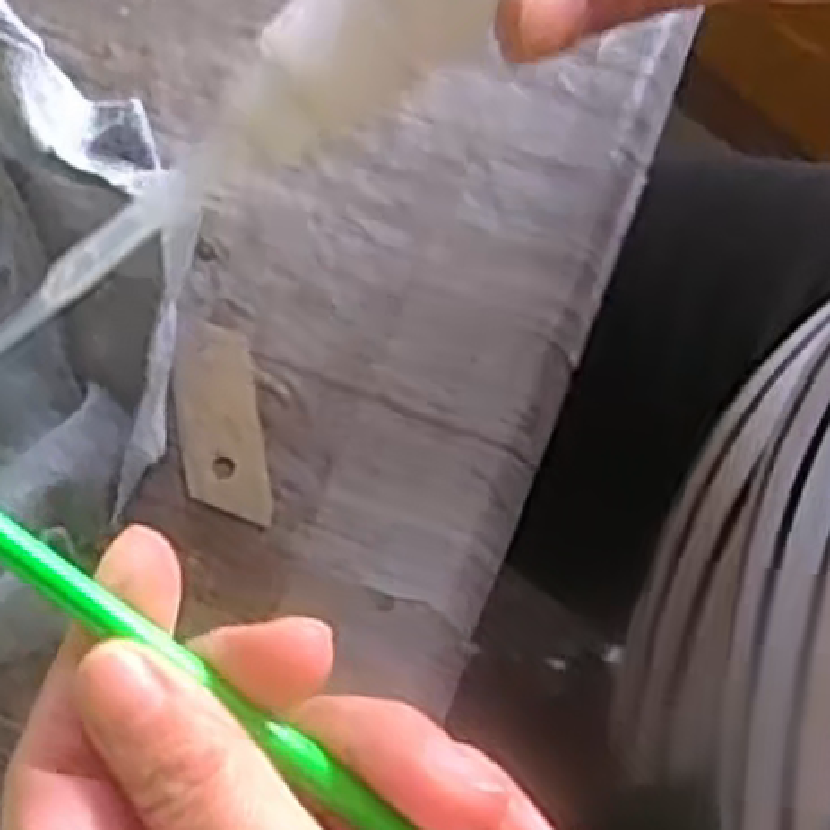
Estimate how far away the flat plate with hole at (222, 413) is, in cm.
30.8
